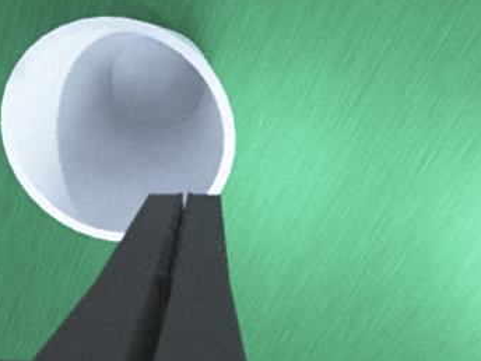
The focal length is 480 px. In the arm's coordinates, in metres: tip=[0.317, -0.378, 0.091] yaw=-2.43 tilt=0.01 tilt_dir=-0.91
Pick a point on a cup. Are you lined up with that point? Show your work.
Cup: at (115, 122)
Where the gripper would land: (204, 122)
Error right in the picture ≈ -0.041 m
Error up in the picture ≈ -0.004 m
Picture right, in the arm's axes = (cos(yaw), sin(yaw)) = (cos(-2.43), sin(-2.43)) = (-0.757, -0.653)
Picture up, in the arm's axes = (-sin(yaw), cos(yaw)) = (0.653, -0.757)
Move = error right × picture right + error up × picture up = -0.041 × (-0.757, -0.653) + (-0.004) × (0.653, -0.757) = (0.028, 0.030) m
Goal = tip + move = (0.317, -0.378) + (0.028, 0.030) = (0.345, -0.348) m
Distance to move = √(0.028² + 0.030²) = 0.041 m
Lined up (within 0.02 m)? 0.041 ≥ 0.02, so no
